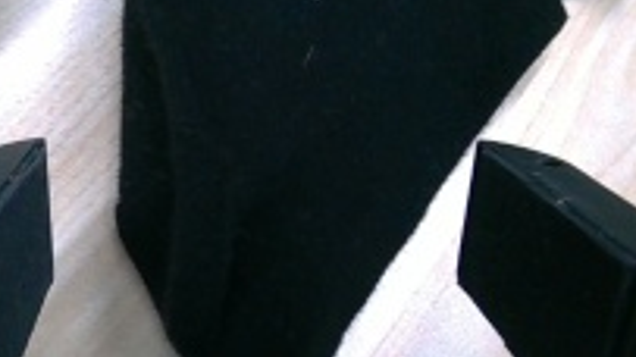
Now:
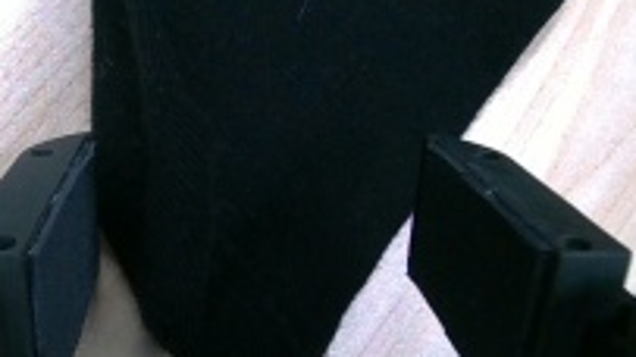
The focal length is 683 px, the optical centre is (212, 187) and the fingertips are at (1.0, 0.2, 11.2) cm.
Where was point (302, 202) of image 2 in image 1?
[310, 228]
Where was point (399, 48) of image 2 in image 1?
[398, 89]
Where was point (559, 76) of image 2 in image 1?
[545, 115]
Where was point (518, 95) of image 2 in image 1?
[508, 132]
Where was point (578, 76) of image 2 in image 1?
[563, 115]
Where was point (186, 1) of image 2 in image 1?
[209, 47]
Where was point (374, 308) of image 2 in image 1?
[374, 325]
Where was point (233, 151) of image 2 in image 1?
[247, 184]
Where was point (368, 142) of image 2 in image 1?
[370, 174]
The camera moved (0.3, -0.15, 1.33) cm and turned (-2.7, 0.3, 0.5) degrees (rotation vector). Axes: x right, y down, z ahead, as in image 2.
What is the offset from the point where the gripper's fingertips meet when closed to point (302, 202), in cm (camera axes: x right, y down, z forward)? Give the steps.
Match in image 1: (310, 228)
Lens distortion: small
With the camera's turn undone = (310, 228) rotated by (2.7, -0.3, -0.5) degrees = (306, 195)
Parallax in y = 195 - 202 = -7 px, too small to triangulate
Estimated depth: about 10.8 cm
Right of the camera = (x - centre x) * depth / focal length = (302 - 212) * 10.8 / 683 = 1.4 cm
Down from the camera = (y - centre y) * depth / focal length = (202 - 187) * 10.8 / 683 = 0.2 cm
Offset = (right, down, depth) - fingertips = (1.4, 0.2, 10.8) - (1.0, 0.2, 11.2) = (0.4, 0.0, -0.4) cm
Between the fingers? yes
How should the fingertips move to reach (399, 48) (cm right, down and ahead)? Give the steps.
Match in image 1: (398, 89)
Lens distortion: small
With the camera's turn undone = (398, 89) rotated by (2.7, -0.3, -0.5) degrees = (395, 54)
Parallax in y = 54 - 48 = 6 px, too small to triangulate
Estimated depth: about 12.2 cm
Right of the camera = (x - centre x) * depth / focal length = (399 - 212) * 12.2 / 683 = 3.3 cm
Down from the camera = (y - centre y) * depth / focal length = (48 - 187) * 12.2 / 683 = -2.5 cm
Offset = (right, down, depth) - fingertips = (3.3, -2.5, 12.2) - (1.0, 0.2, 11.2) = (2.3, -2.7, 1.0) cm
Between the fingers? no
